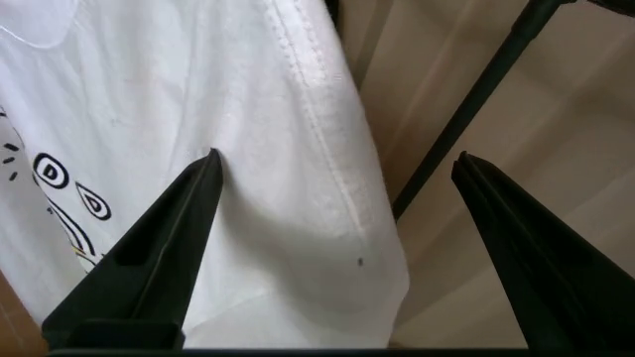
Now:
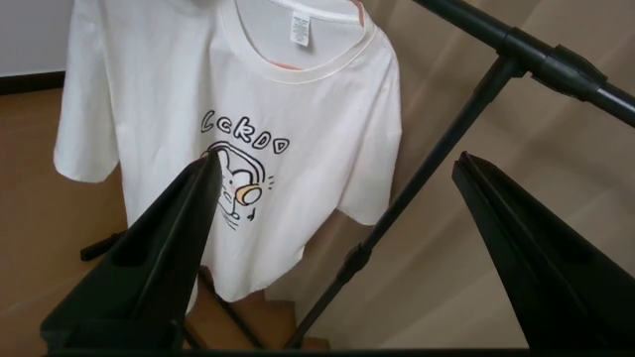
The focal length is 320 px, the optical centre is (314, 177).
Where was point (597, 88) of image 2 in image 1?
out of view
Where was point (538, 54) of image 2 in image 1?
out of view
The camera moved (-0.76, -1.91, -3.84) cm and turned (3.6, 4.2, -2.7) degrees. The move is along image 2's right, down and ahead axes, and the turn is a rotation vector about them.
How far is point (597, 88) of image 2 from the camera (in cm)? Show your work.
Same point in image 1: out of view, so can't triangulate
Depth ~ 34.5 cm
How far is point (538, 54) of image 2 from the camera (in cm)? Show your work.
Same point in image 1: out of view, so can't triangulate
Depth ~ 36.0 cm
